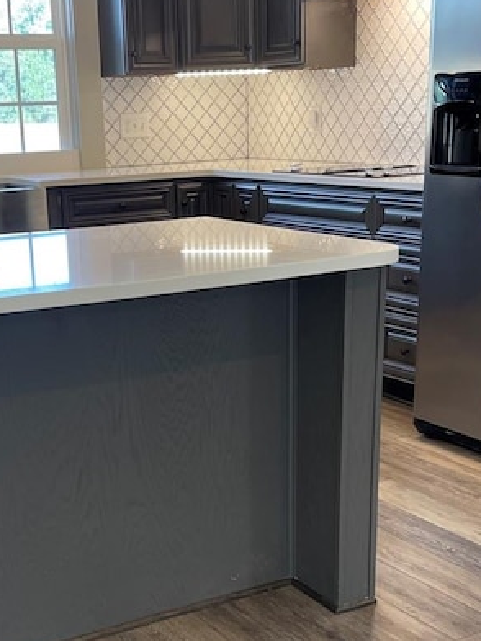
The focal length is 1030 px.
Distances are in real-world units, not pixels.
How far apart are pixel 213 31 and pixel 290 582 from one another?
3.44 m

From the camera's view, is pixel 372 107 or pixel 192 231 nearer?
pixel 192 231

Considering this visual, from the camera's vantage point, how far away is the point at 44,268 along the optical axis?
2279 mm

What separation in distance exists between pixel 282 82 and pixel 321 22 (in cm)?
68

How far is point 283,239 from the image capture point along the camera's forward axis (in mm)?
2653

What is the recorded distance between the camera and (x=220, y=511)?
2615 millimetres

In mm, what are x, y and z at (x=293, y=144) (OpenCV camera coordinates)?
(285, -951, 5800)

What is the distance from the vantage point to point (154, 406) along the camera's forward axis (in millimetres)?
2475

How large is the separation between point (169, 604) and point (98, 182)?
284 cm

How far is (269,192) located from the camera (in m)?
5.05

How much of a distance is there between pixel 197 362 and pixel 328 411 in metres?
0.35

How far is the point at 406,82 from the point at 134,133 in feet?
5.13

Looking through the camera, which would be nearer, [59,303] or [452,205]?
[59,303]

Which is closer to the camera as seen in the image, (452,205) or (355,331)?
(355,331)

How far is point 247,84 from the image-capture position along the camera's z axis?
6.08 meters

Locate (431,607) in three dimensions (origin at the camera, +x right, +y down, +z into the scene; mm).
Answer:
(497, 747, 2630)

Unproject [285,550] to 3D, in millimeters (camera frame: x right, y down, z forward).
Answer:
(123, 625, 2751)

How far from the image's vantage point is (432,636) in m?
2.48

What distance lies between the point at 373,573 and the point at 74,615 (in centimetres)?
79

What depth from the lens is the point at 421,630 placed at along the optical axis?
98.8 inches

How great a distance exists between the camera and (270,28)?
534cm

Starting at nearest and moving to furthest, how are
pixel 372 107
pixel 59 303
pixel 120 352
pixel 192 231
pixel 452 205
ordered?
pixel 59 303
pixel 120 352
pixel 192 231
pixel 452 205
pixel 372 107

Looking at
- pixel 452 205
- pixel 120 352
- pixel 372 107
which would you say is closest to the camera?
pixel 120 352
